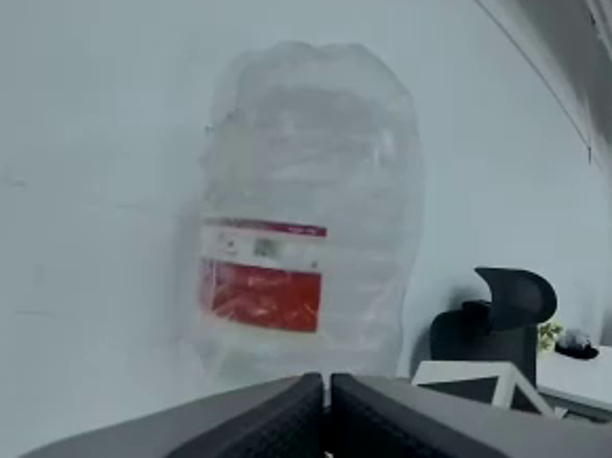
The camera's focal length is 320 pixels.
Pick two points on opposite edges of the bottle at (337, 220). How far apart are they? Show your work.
Physical span ≈ 23.2 cm
Opposite edges: (197, 202), (421, 232)
Span in pixels = √((421 - 197)² + (232 - 202)²) = 226 px
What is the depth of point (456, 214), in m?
0.81
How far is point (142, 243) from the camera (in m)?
0.39
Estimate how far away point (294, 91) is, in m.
0.27
